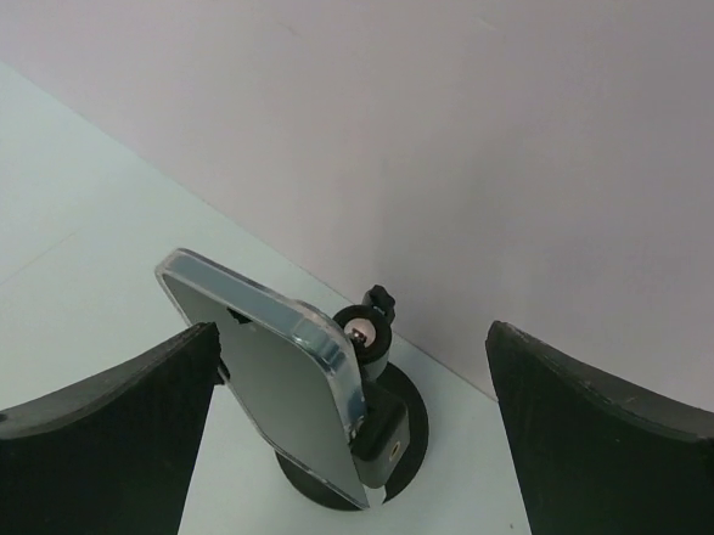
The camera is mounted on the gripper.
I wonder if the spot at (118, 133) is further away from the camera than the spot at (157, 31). yes
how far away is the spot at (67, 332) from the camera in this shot about 37.4 cm
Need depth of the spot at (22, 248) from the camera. about 41.3 cm
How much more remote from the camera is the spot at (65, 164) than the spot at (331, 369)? about 33.6 cm
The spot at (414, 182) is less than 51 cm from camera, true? yes
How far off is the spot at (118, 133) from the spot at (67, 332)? about 20.2 cm
